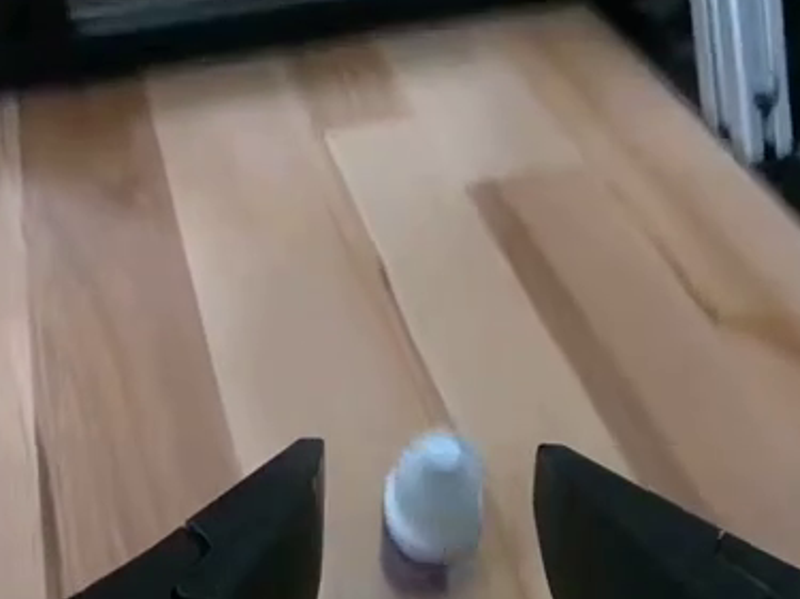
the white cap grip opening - 1.7 cm
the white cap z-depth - 11.7 cm
